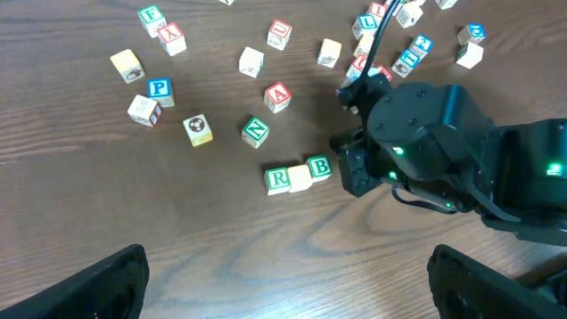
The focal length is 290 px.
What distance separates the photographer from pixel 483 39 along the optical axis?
58.4 centimetres

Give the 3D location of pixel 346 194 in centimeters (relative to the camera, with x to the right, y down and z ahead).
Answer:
(9.5, 5.3, 43.6)

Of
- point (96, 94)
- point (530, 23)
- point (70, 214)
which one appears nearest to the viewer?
point (70, 214)

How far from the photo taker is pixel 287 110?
18.19 inches

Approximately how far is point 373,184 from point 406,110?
13.1cm

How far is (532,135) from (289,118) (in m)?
0.305

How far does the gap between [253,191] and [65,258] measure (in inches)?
9.59

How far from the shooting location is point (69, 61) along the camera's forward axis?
424 millimetres

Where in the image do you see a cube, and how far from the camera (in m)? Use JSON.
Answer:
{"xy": [277, 96], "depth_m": 0.431}

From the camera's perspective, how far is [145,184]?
0.391m

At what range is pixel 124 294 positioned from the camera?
0.283 ft

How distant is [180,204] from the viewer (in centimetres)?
39.2

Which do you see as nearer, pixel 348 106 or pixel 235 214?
pixel 348 106

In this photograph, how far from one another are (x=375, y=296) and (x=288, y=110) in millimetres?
300

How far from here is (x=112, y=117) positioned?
0.411 meters

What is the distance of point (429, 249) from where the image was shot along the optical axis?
1.418ft

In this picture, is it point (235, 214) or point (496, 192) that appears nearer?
point (496, 192)

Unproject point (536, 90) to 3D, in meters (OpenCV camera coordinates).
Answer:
(0.504, -0.138, 0.567)
